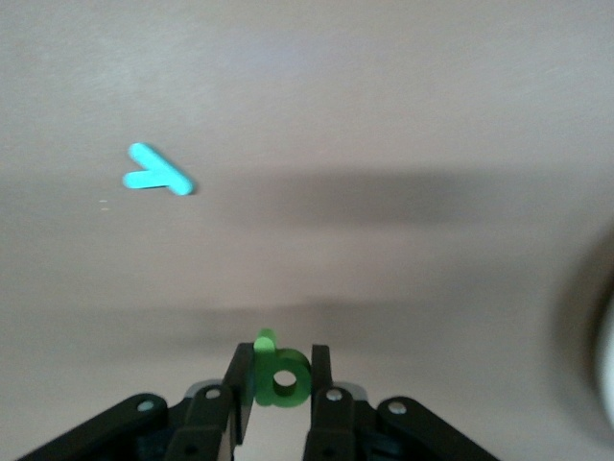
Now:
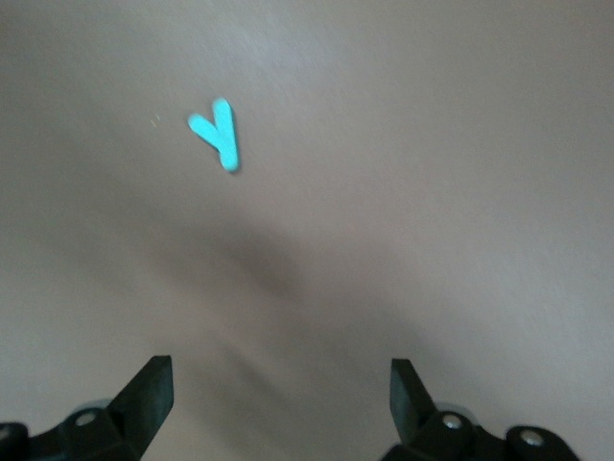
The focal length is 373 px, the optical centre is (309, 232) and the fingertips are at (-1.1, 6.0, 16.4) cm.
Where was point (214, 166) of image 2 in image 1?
[174, 200]
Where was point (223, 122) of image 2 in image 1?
[149, 161]
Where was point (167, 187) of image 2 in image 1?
[158, 247]
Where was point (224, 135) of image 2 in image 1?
[159, 171]
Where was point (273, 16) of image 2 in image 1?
[108, 39]
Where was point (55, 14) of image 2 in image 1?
out of view
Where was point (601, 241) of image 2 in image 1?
out of view
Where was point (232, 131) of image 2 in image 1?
[162, 161]
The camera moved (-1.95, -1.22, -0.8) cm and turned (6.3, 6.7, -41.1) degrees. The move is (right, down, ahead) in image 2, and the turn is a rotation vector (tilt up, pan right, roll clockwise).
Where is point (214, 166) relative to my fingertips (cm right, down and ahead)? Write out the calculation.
Same point in image 1: (174, 200)
Lens distortion: small
Corrected for the turn = (174, 200) rotated by (-6.3, -6.7, 41.1) degrees = (172, 139)
Shift in x = 172 - 214 = -42 px
Pixels from centre = 172 - 309 = -137 px
Depth = (focal length · move right - pixels from centre · move ahead) / shift = (373 · (-1.95) - (-137) · (-0.8)) / (-42) = (-727.35 - 109.6) / (-42) = -836.95 / (-42) = 19.9 cm
Right of the camera = (x - centre x) · depth / focal length = (214 - 309) · 19.9 / 373 = -5.1 cm
Down from the camera = (y - centre y) · depth / focal length = (166 - 232) · 19.9 / 373 = -3.5 cm
Offset = (right, down, depth) - fingertips = (-5.1, -3.5, 19.9) - (-1.1, 6.0, 16.4) = (-4.0, -9.5, 3.5) cm
If I closed now, would that point be between the fingertips? no
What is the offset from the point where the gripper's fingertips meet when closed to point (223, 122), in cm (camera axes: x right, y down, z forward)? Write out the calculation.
Same point in image 1: (149, 161)
Lens distortion: small
Corrected for the turn = (149, 161) rotated by (-6.3, -6.7, 41.1) degrees = (180, 94)
Shift in x = 180 - 223 = -43 px
Pixels from centre = 180 - 309 = -129 px
Depth = (focal length · move right - pixels from centre · move ahead) / shift = (373 · (-1.95) - (-129) · (-0.8)) / (-43) = (-727.35 - 103.2) / (-43) = -830.55 / (-43) = 19.3 cm
Right of the camera = (x - centre x) · depth / focal length = (223 - 309) · 19.3 / 373 = -4.4 cm
Down from the camera = (y - centre y) · depth / focal length = (122 - 232) · 19.3 / 373 = -5.7 cm
Offset = (right, down, depth) - fingertips = (-4.4, -5.7, 19.3) - (-1.1, 6.0, 16.4) = (-3.3, -11.7, 2.9) cm
If I closed now, would that point be between the fingertips? no
